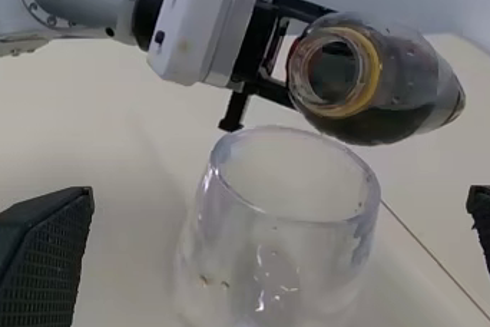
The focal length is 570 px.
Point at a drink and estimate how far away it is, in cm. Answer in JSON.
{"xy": [381, 122], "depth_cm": 21.4}
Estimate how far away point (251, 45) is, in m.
0.265
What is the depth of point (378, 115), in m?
0.211
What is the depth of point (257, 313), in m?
0.191
